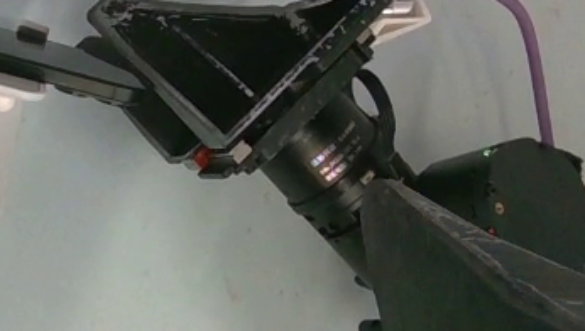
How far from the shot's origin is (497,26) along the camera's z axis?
581 millimetres

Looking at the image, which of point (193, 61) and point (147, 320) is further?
point (147, 320)

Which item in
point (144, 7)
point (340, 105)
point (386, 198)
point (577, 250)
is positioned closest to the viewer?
point (386, 198)

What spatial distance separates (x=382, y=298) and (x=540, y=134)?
457mm

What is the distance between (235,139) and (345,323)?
18.0 centimetres

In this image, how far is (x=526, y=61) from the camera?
58.4 cm

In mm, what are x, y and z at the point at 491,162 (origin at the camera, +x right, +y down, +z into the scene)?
(76, -2, 305)

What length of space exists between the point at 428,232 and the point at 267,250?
0.320m

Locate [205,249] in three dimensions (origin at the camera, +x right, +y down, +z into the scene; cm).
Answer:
(-5.0, 4.7, 41.5)

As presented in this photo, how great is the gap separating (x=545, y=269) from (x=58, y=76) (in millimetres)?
234

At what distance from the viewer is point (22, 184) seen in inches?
14.65

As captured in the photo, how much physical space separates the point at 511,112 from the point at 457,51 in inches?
2.32

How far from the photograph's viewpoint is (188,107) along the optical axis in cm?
30.3

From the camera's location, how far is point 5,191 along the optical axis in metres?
0.367

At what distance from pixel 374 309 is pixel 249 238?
8.9 centimetres

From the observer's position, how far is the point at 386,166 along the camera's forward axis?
365 mm

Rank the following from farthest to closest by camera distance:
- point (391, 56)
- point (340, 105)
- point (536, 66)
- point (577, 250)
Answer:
point (536, 66) → point (391, 56) → point (340, 105) → point (577, 250)

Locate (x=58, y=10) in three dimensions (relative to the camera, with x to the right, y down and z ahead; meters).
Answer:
(-0.138, -0.091, 0.408)

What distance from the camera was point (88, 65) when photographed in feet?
1.004

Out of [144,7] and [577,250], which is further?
[577,250]

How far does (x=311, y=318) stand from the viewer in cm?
43.6

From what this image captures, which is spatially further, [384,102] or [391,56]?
[391,56]

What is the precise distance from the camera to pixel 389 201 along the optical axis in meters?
0.137
